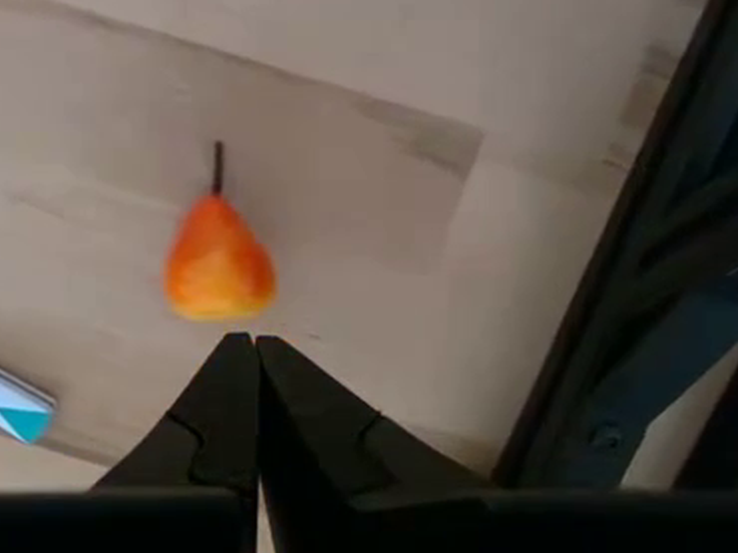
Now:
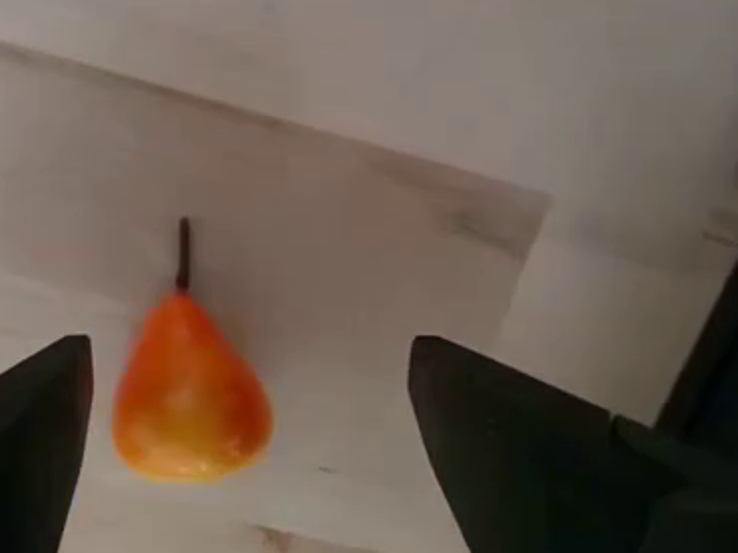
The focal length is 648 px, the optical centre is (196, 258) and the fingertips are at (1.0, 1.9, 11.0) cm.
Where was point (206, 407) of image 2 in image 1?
[229, 268]
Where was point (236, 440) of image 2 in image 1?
[250, 288]
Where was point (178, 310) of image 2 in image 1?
[213, 207]
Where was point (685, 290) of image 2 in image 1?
[588, 203]
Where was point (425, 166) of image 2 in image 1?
[392, 107]
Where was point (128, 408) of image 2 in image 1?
[176, 270]
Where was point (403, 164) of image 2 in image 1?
[375, 105]
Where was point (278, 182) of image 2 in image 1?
[286, 117]
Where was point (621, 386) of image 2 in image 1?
[542, 276]
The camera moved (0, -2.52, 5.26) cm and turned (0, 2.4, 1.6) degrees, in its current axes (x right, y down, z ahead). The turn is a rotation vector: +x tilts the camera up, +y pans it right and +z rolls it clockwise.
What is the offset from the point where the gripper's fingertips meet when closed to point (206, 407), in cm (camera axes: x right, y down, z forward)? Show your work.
Same point in image 1: (229, 268)
Lens distortion: small
With the camera's turn undone = (229, 268) rotated by (0, -2.4, -1.6) degrees = (202, 267)
Shift in y = 267 - 407 = -140 px
Pixels from centre = 267 - 258 = 9 px
Depth = (focal length × move down - pixels from centre × move ahead) / shift = (648 × (-2.52) - 9 × 5.26) / (-140) = (-1632.96 - 47.34) / (-140) = -1680.3 / (-140) = 12.0 cm
Right of the camera = (x - centre x) × depth / focal length = (206 - 196) × 12.0 / 648 = 0.2 cm
Down from the camera = (y - centre y) × depth / focal length = (407 - 258) × 12.0 / 648 = 2.8 cm
Offset = (right, down, depth) - fingertips = (0.2, 2.8, 12.0) - (1.0, 1.9, 11.0) = (-0.8, 0.9, 1.0) cm
Is that point where the fingertips would close? maybe
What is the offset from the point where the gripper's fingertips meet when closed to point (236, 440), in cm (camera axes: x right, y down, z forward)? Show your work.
Same point in image 1: (250, 288)
Lens distortion: small
With the camera's turn undone = (250, 288) rotated by (0, -2.4, -1.6) degrees = (224, 287)
Shift in y = 287 - 440 = -153 px
Pixels from centre = 287 - 258 = 29 px
Depth = (focal length × move down - pixels from centre × move ahead) / shift = (648 × (-2.52) - 29 × 5.26) / (-153) = (-1632.96 - 152.54) / (-153) = -1785.5 / (-153) = 11.7 cm
Right of the camera = (x - centre x) × depth / focal length = (236 - 196) × 11.7 / 648 = 0.7 cm
Down from the camera = (y - centre y) × depth / focal length = (440 - 258) × 11.7 / 648 = 3.3 cm
Offset = (right, down, depth) - fingertips = (0.7, 3.3, 11.7) - (1.0, 1.9, 11.0) = (-0.3, 1.4, 0.7) cm
Is that point where the fingertips would close? maybe
